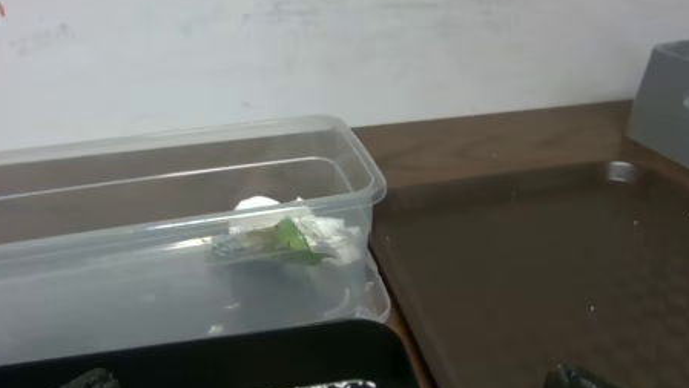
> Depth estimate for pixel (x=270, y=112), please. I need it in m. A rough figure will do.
0.59 metres
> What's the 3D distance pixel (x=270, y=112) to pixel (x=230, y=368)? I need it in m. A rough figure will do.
0.37 metres
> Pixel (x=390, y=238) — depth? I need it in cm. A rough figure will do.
41 centimetres
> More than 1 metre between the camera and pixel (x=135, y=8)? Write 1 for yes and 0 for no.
0
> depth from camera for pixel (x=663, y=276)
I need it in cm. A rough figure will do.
36 centimetres
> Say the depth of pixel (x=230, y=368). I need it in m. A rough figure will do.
0.27 metres
